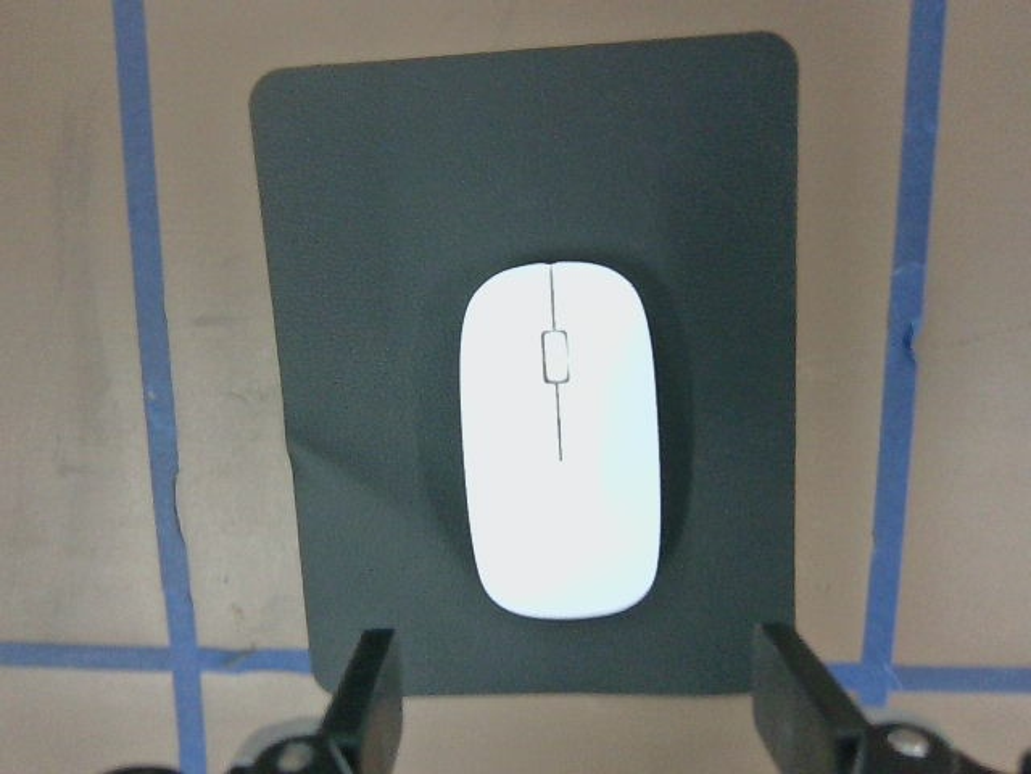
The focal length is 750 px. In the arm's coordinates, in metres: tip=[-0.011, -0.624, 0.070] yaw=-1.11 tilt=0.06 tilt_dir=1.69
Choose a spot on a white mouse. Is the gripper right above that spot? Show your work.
White mouse: at (559, 415)
Spot straight below the gripper: (571, 554)
Error right in the picture ≈ -0.002 m
Error up in the picture ≈ 0.043 m
Picture right, in the arm's axes = (cos(yaw), sin(yaw)) = (cos(-1.11), sin(-1.11)) = (0.445, -0.896)
Picture up, in the arm's axes = (-sin(yaw), cos(yaw)) = (0.896, 0.445)
Move = error right × picture right + error up × picture up = -0.002 × (0.445, -0.896) + 0.043 × (0.896, 0.445) = (0.038, 0.021) m
New position = tip + move = (-0.011, -0.624) + (0.038, 0.021) = (0.027, -0.603) m
Distance to move = √(0.038² + 0.021²) = 0.043 m
Lined up (within 0.02 m)? 0.043 ≥ 0.02, so no
